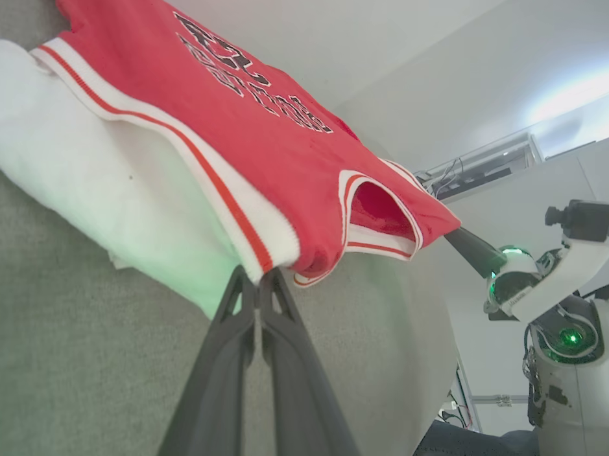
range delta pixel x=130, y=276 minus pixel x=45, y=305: 35 mm
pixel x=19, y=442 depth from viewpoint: 96 mm
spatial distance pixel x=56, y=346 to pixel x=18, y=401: 21 mm
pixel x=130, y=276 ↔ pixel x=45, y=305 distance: 39 mm
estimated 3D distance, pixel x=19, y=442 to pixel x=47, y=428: 9 mm
